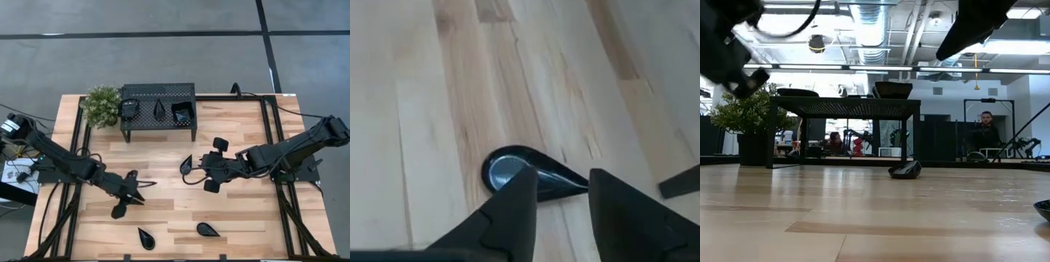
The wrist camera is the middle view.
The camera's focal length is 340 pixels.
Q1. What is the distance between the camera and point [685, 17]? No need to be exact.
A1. 42 centimeters

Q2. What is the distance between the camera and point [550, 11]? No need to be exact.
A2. 37 centimeters

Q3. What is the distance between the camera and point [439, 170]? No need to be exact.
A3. 28 centimeters

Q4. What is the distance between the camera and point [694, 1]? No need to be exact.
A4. 44 centimeters

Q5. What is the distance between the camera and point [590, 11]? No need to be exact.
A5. 39 centimeters

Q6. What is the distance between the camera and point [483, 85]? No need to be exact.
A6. 32 centimeters

